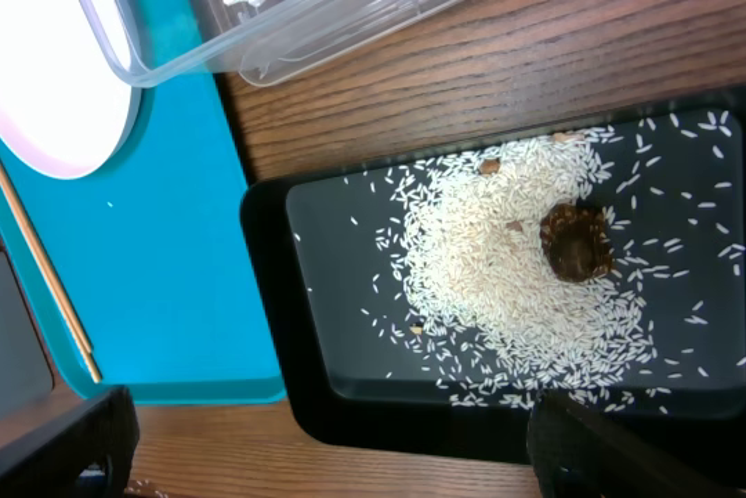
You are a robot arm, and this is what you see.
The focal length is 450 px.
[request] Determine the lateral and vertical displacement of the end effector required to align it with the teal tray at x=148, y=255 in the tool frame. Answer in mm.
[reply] left by 158 mm, down by 94 mm
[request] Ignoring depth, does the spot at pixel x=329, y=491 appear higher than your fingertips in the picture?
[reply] no
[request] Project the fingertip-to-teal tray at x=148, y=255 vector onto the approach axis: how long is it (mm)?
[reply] 273 mm
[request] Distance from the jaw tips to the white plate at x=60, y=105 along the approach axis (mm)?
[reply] 308 mm
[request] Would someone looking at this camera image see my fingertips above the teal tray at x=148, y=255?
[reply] no
